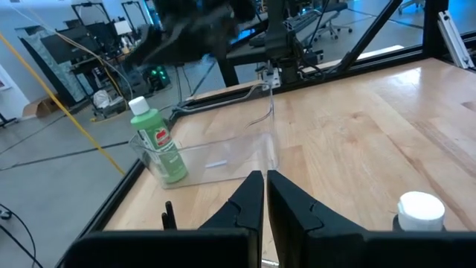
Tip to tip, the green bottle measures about 0.16 meters.
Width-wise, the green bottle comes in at 0.05 meters.
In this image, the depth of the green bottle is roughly 0.39 meters.
